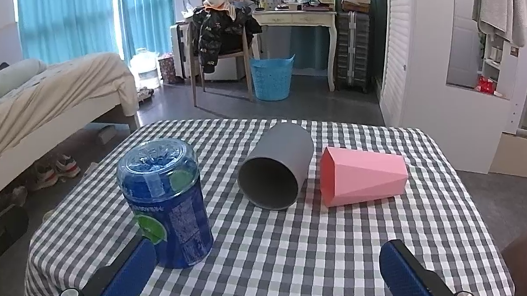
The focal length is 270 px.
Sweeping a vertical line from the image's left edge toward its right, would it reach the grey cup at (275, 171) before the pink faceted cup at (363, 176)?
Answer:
Yes
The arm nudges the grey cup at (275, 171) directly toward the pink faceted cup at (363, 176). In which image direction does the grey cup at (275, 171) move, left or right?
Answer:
Right
